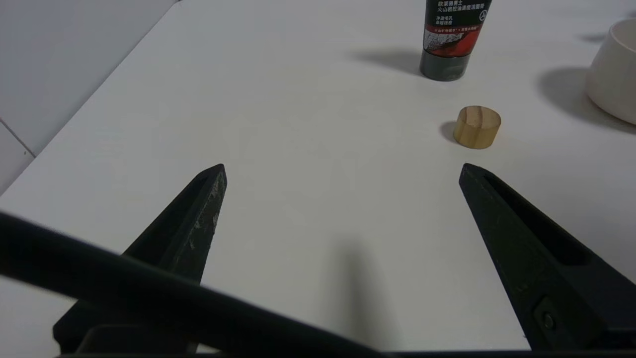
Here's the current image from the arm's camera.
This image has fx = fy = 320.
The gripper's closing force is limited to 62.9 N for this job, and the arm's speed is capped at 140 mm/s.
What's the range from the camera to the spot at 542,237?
3.2 inches.

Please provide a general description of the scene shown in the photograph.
A gripper is positioned above a smooth white surface that is mostly empty. Towards the upper right are a dark container with a red printed area, a small piece of light wood, and part of a rounded white vessel at the edge of the view.

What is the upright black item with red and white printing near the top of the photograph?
A tube resting on its cap

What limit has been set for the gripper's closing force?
62.9 N

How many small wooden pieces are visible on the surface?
One

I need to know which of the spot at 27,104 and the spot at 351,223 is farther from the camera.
The spot at 27,104 is more distant.

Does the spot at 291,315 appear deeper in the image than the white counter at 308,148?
Nope.

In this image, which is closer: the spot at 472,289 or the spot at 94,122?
The spot at 472,289 is nearer.

